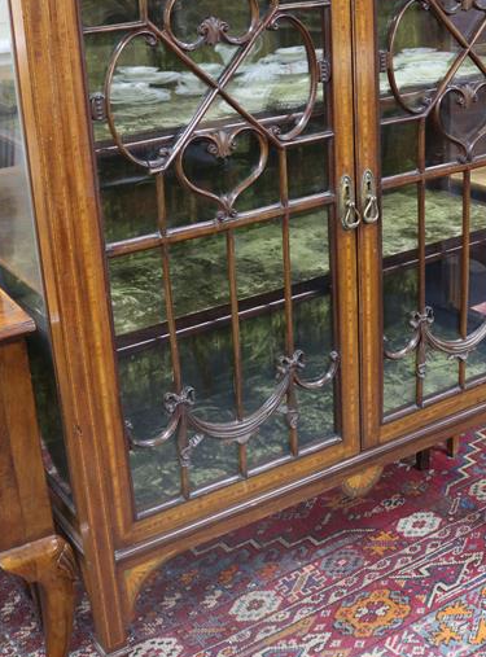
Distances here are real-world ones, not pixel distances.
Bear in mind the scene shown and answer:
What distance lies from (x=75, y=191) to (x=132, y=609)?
73 centimetres

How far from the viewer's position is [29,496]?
158cm

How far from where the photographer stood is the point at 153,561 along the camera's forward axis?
1679 millimetres

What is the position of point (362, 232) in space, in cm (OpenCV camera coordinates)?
(21, -17, 172)

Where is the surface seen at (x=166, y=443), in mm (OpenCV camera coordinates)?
(-128, 193, 1659)

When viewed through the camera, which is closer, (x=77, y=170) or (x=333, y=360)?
(x=77, y=170)

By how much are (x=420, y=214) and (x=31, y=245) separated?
725 mm

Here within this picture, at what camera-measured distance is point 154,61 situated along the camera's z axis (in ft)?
4.70

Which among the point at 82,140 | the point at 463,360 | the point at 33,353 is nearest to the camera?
the point at 82,140

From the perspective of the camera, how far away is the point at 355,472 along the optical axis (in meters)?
1.88

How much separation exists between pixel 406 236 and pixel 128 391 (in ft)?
1.97

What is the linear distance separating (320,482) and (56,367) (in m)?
0.59

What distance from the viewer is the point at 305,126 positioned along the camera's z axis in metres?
1.60

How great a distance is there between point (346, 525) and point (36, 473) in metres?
1.01

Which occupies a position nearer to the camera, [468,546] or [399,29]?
[399,29]

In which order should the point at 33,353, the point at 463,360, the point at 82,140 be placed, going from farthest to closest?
the point at 463,360 > the point at 33,353 > the point at 82,140

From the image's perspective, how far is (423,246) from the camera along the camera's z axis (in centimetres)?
184

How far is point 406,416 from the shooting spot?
6.30ft

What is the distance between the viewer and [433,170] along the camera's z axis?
1.77m

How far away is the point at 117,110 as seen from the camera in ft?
4.69

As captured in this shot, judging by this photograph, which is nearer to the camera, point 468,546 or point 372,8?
point 372,8

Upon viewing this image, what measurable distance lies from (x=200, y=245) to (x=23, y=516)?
52cm

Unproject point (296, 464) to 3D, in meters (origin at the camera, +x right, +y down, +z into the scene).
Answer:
(0.10, 0.25, 1.80)
